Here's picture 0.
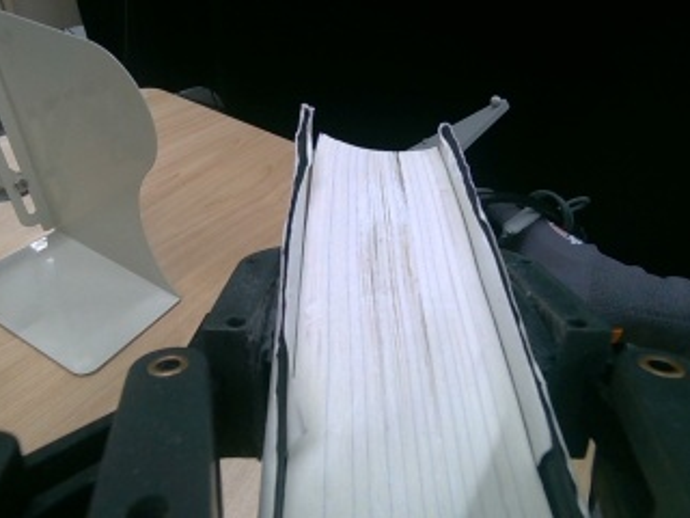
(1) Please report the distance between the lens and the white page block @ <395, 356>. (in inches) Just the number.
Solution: 3.3
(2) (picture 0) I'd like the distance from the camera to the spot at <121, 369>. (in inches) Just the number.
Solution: 11.5
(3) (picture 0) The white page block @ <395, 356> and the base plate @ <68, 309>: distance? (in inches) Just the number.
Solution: 12.1
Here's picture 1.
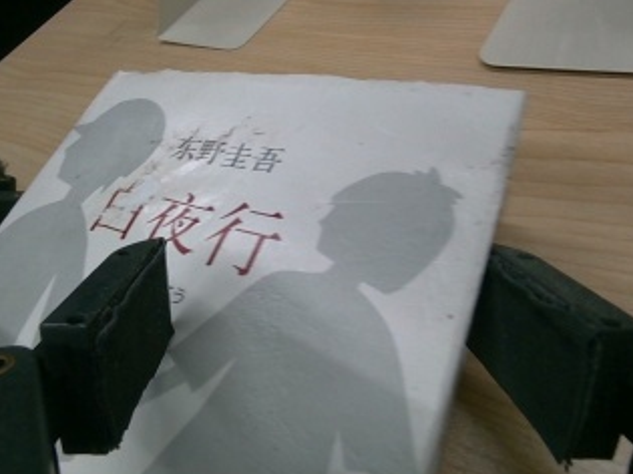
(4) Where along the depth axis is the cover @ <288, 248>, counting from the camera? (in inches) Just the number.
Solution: 3.7
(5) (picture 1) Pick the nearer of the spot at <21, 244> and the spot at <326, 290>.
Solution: spot at <326, 290>
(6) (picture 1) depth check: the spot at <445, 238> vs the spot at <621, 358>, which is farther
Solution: spot at <445, 238>
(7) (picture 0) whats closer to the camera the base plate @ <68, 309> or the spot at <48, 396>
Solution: spot at <48, 396>
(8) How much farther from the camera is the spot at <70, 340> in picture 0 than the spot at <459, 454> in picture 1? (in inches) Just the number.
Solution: 7.4
